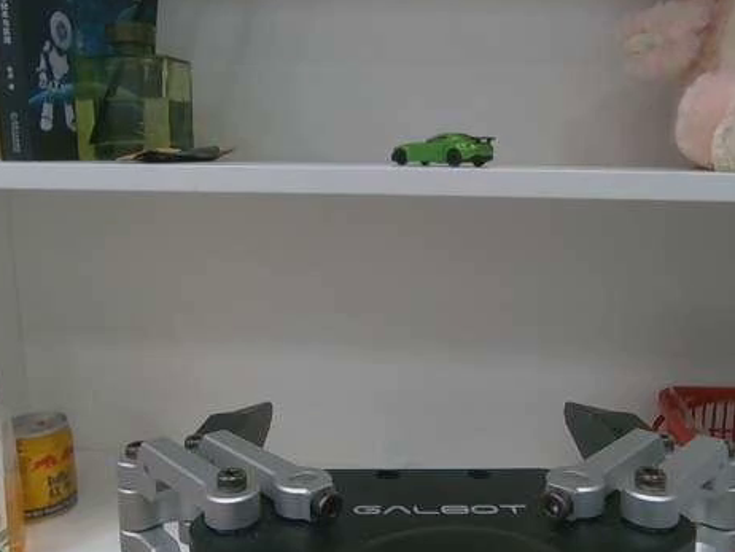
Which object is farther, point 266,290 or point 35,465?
point 266,290

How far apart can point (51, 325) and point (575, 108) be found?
625 mm

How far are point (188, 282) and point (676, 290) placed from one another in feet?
1.72

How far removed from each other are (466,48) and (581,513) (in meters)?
0.56

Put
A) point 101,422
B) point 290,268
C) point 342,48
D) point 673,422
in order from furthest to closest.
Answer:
point 101,422, point 290,268, point 342,48, point 673,422

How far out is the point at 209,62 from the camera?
2.141 ft

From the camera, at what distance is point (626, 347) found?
658 mm

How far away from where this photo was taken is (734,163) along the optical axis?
1.347ft

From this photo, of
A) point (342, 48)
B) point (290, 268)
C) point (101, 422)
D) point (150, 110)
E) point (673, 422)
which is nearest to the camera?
point (150, 110)

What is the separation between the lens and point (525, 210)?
643mm

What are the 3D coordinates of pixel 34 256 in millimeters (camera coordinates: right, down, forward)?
(-378, -22, 720)

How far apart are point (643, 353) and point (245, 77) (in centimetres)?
51.0

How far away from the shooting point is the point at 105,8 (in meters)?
0.57

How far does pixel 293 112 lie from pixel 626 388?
1.510 feet

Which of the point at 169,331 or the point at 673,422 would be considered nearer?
the point at 673,422

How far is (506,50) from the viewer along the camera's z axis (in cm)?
61.3

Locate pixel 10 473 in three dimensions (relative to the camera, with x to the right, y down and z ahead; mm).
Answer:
(-301, 167, 536)

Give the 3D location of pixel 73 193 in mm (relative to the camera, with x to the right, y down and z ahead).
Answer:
(-324, -92, 699)

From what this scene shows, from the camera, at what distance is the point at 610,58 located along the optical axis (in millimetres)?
602

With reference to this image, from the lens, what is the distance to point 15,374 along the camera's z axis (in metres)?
0.73

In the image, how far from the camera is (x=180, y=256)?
69.8 centimetres

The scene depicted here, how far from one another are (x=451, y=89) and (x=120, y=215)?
383 mm
